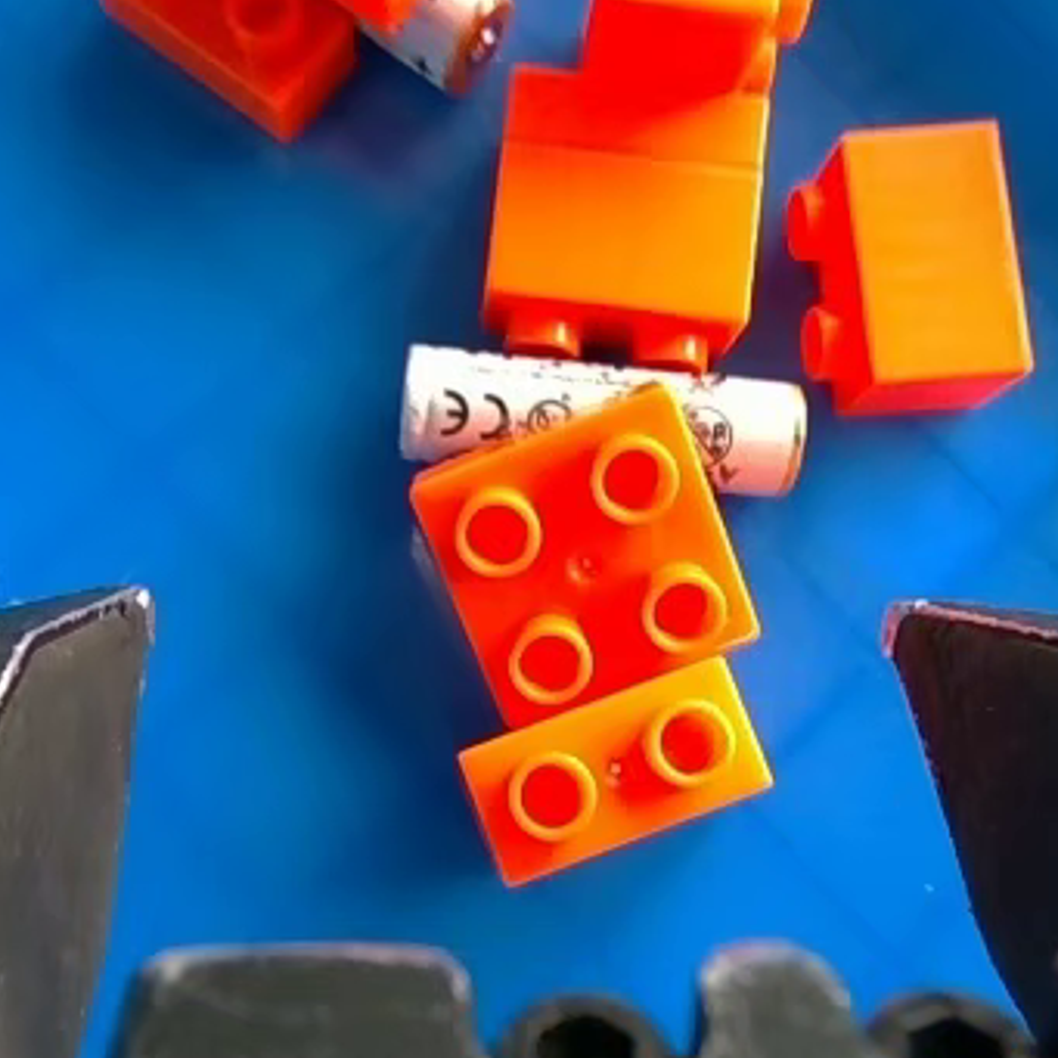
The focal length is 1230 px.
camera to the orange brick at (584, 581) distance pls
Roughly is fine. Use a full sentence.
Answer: Relative to the camera, the orange brick at (584, 581) sits at a depth of 0.14 meters.
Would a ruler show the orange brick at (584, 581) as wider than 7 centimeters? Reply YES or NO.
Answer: NO
